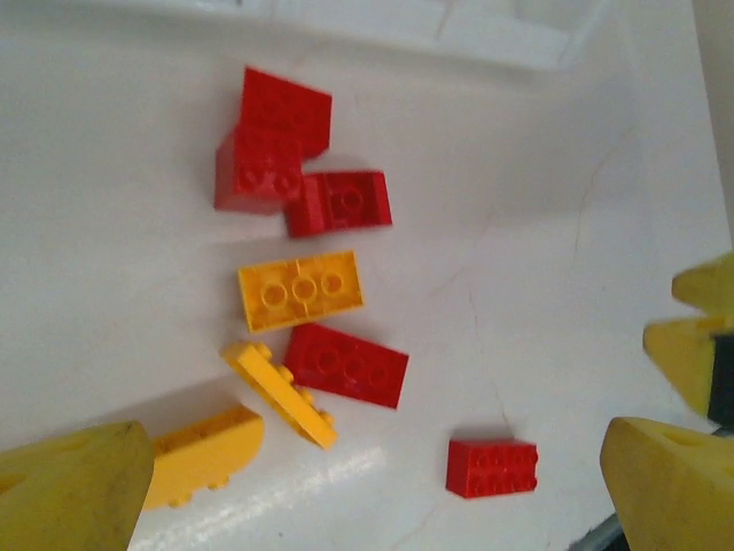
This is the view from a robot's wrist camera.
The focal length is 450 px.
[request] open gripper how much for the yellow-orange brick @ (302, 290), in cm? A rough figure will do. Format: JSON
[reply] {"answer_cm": 3}
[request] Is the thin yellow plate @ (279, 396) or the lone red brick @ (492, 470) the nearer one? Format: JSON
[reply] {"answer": "thin yellow plate"}
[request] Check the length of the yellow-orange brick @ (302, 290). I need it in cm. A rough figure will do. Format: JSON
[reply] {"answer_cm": 6}
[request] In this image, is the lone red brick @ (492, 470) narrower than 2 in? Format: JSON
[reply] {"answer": true}
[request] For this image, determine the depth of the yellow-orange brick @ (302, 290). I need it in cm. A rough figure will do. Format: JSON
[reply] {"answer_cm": 23}
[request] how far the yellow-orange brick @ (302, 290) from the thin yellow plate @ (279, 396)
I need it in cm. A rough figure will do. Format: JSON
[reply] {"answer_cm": 5}
